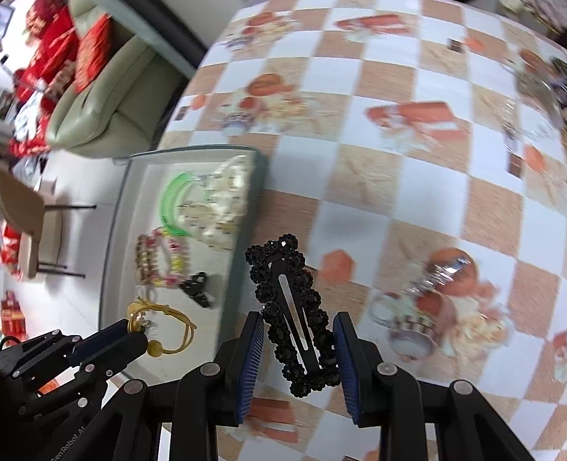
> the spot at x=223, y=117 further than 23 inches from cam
no
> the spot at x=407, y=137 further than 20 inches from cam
no
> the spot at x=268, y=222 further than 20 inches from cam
no
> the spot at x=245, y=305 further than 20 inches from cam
no
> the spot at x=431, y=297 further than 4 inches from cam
yes
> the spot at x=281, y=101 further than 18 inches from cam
no
